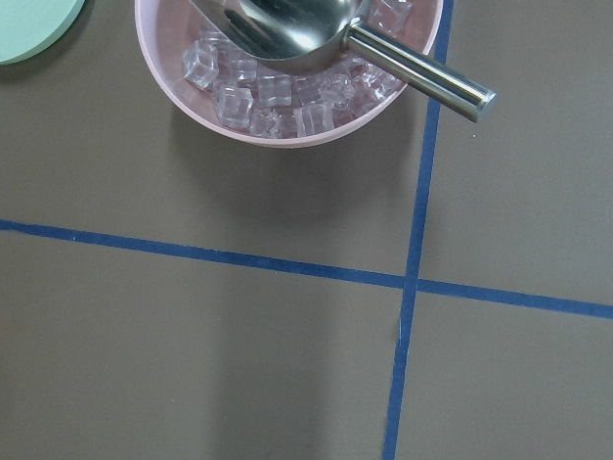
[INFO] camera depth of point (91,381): 15.1 inches
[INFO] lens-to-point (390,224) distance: 14.5 inches
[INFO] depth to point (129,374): 15.0 inches
